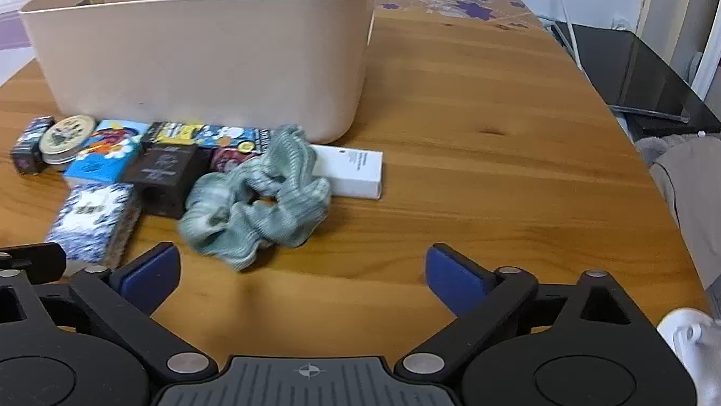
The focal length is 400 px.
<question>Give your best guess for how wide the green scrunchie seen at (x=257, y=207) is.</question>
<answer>5.5 cm</answer>
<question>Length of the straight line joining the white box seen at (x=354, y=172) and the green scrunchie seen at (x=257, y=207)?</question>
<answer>6.6 cm</answer>
